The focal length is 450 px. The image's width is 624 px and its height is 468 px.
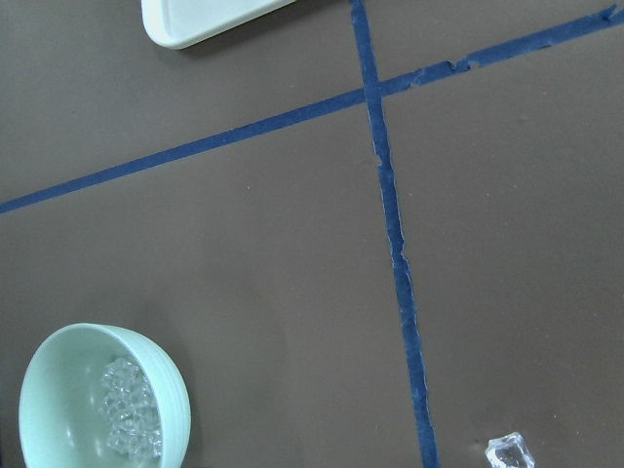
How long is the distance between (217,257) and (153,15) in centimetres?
19.8

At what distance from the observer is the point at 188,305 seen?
33.8 cm

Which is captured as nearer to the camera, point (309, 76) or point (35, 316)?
point (309, 76)

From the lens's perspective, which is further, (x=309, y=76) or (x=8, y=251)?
(x=8, y=251)

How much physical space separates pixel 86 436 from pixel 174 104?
26.3 cm

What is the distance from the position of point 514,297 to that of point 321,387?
0.131 meters

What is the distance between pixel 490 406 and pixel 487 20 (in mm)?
219

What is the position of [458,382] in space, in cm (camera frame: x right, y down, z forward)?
(8.3, 8.6, 25.7)

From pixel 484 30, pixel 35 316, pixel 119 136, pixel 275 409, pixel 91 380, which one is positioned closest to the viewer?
pixel 484 30

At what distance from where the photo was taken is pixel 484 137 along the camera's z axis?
25.8 centimetres

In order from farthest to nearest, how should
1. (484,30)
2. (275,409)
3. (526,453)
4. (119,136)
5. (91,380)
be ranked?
(119,136), (91,380), (275,409), (484,30), (526,453)

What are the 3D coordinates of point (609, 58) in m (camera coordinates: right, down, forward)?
(0.155, -0.091, 0.234)

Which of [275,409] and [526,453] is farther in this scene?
[275,409]

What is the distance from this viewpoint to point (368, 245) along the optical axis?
0.283m

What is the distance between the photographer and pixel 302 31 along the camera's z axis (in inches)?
12.20

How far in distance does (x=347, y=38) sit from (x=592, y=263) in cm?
19.9

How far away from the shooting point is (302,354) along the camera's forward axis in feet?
0.976

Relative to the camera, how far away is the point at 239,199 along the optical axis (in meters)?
0.324

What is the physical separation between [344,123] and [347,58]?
0.043 m

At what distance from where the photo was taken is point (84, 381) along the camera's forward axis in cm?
34.3

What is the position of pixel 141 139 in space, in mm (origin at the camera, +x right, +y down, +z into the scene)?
(-139, -75, 366)

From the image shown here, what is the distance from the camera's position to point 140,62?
1.215 ft

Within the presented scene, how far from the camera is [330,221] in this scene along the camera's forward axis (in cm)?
29.5
